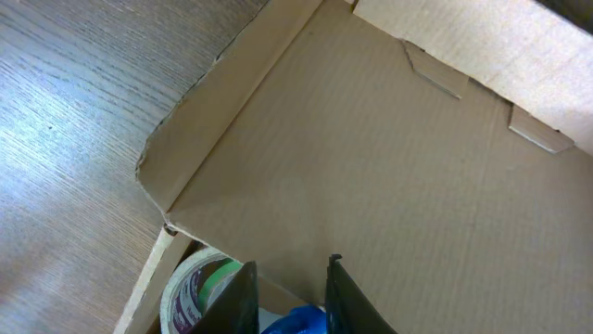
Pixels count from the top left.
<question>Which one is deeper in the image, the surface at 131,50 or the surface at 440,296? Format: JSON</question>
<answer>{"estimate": "surface at 131,50"}</answer>
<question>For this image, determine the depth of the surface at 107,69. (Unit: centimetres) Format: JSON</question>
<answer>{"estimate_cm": 18.9}</answer>
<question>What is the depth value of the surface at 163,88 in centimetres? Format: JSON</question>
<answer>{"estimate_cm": 18.7}</answer>
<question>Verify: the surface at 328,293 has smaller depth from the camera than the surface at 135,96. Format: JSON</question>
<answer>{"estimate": true}</answer>
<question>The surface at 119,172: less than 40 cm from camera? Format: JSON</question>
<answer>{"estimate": true}</answer>
